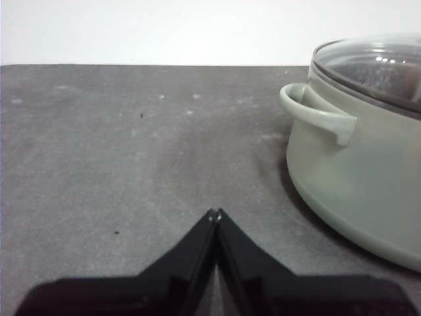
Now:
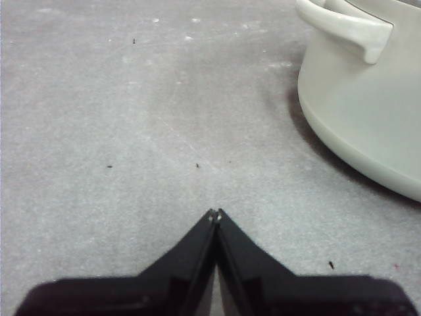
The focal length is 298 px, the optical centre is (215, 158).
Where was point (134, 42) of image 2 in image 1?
[142, 116]
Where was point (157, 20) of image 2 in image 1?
[163, 96]
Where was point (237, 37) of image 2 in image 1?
[233, 112]
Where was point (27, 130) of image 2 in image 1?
[43, 198]
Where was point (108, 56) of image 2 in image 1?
[118, 129]
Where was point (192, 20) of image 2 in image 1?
[193, 96]
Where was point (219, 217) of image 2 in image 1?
on the gripper
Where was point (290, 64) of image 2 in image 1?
[280, 135]
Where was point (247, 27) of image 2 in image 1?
[241, 102]
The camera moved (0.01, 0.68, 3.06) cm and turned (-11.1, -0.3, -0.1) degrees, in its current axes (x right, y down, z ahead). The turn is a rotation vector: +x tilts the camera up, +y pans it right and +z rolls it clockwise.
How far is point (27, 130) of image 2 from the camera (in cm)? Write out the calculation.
Match in image 1: (43, 198)
Lens distortion: small
With the camera's turn undone = (43, 198) rotated by (11.1, 0.3, 0.1) degrees = (46, 140)
Disparity in x = 46 - 27 = 19 px
Pixels from centre = 46 - 215 = -169 px
Depth = (focal length × move right - pixels from centre × move ahead) / disparity = (298 × 0.01 - (-169) × 3.06) / 19 = (2.98 - (-517.14)) / 19 = 520.12 / 19 = 27.4 cm
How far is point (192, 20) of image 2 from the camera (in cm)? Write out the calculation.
Match in image 1: (193, 96)
Lens distortion: small
With the camera's turn undone = (193, 96) rotated by (11.1, 0.3, 0.1) degrees = (193, 32)
Disparity in y = 32 - 20 = 12 px
Pixels from centre = 32 - 158 = -126 px
Depth = (focal length × move down - pixels from centre × move ahead) / disparity = (298 × 0.68 - (-126) × 3.06) / 12 = (202.64 - (-385.56)) / 12 = 588.2 / 12 = 49.0 cm
